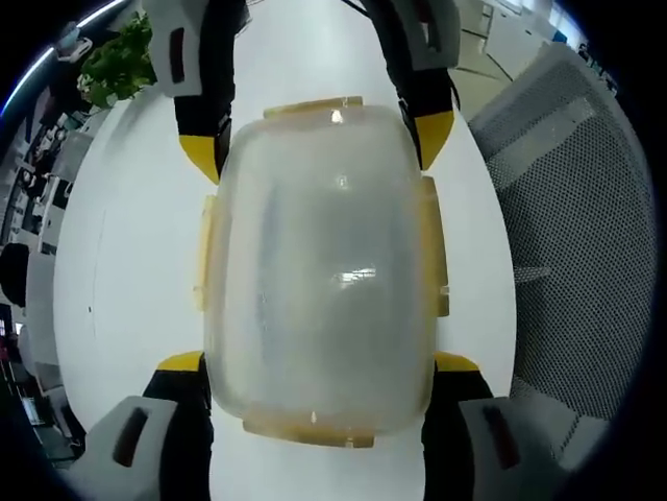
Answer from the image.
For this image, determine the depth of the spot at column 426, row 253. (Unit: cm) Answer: Depth: 9.0cm.
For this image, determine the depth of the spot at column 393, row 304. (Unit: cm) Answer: Depth: 8.5cm.
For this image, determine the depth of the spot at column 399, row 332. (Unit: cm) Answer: Depth: 8.2cm.
